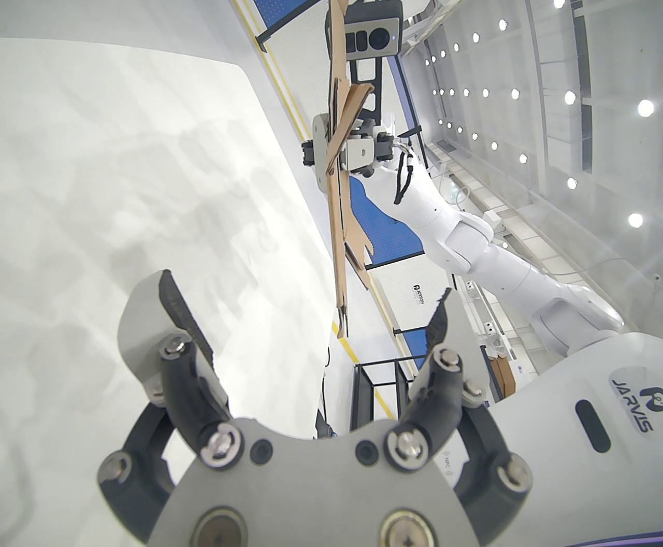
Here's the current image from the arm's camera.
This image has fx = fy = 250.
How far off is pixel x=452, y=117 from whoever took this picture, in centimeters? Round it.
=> Roughly 584 cm from the viewpoint.
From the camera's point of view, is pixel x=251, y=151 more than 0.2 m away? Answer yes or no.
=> Yes.
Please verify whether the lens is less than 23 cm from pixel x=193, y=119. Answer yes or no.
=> No.
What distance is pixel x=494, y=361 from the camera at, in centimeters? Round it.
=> Its depth is about 175 cm.
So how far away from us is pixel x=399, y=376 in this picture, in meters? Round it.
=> It's roughly 2.04 m from the lens.
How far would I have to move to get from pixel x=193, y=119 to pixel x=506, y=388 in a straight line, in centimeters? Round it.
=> Straight line: 215 cm.
